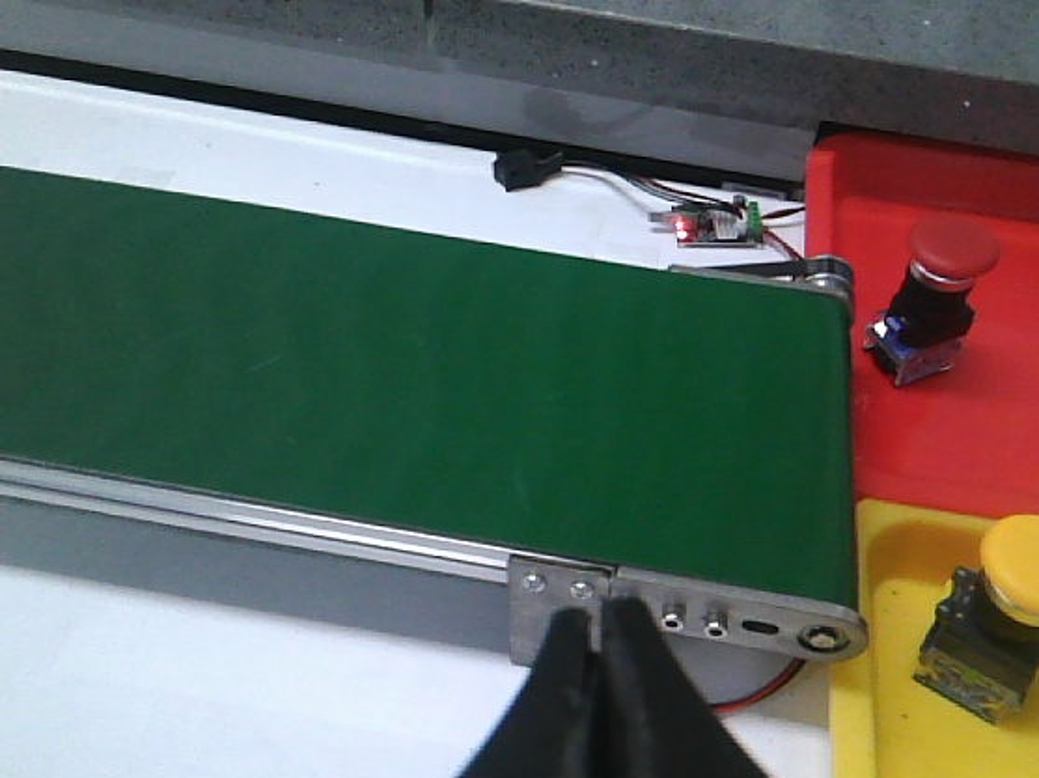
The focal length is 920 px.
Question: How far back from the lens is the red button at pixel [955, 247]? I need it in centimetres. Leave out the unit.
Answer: 38.9

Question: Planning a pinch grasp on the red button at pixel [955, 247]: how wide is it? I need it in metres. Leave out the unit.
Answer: 0.036

